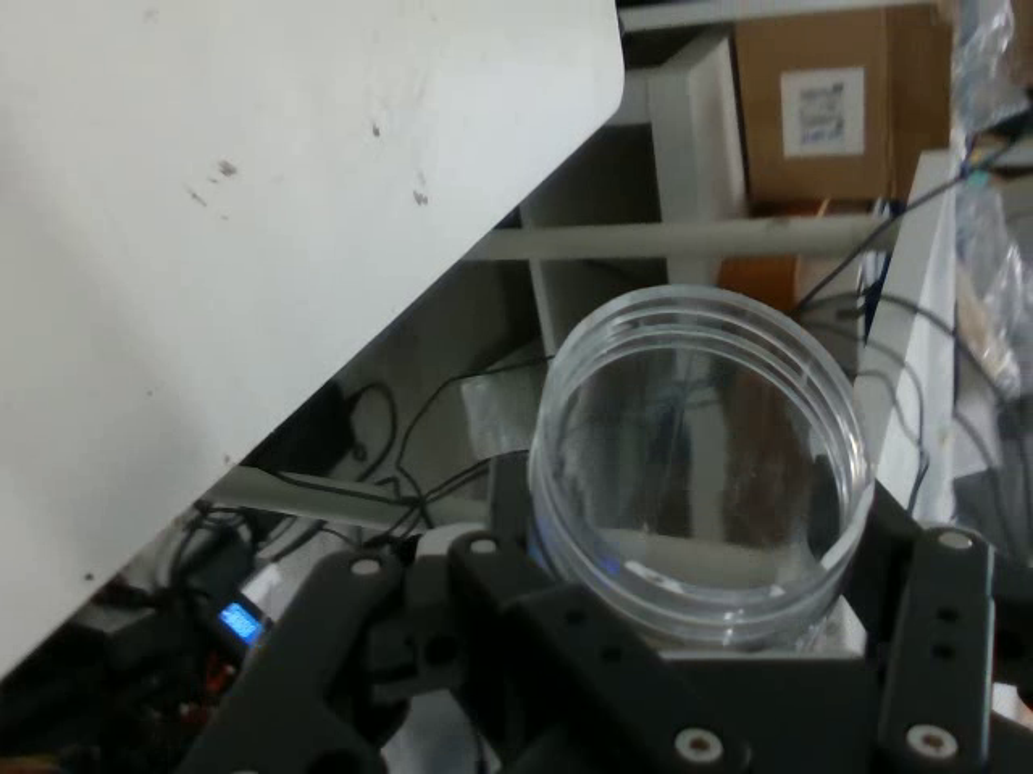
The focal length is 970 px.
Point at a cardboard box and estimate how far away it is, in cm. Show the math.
Pixel: (815, 104)
Opposite edges: (741, 107), (948, 101)
Size in pixels = √((948 − 741)² + (107 − 101)²) = 207 px
True size ≈ 23.5 cm
Distance from the camera = focal length × true size ÷ size in pixels = 970 × 23.5 ÷ 207 = 110.1 cm
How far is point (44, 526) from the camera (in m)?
0.33
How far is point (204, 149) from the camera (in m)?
0.38
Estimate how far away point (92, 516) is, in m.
0.34
